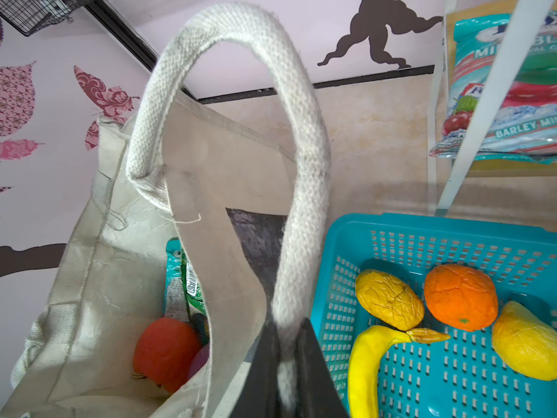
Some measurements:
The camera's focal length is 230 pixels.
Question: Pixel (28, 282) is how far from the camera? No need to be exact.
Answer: Looking through the camera, pixel (28, 282) is about 21 in away.

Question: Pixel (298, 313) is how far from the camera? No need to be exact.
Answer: Looking through the camera, pixel (298, 313) is about 3 in away.

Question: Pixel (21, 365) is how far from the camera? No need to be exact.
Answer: Looking through the camera, pixel (21, 365) is about 9 in away.

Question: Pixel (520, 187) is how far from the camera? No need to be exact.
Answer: Looking through the camera, pixel (520, 187) is about 12 in away.

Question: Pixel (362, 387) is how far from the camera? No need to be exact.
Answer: Looking through the camera, pixel (362, 387) is about 10 in away.

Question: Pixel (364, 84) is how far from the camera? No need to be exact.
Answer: Looking through the camera, pixel (364, 84) is about 19 in away.

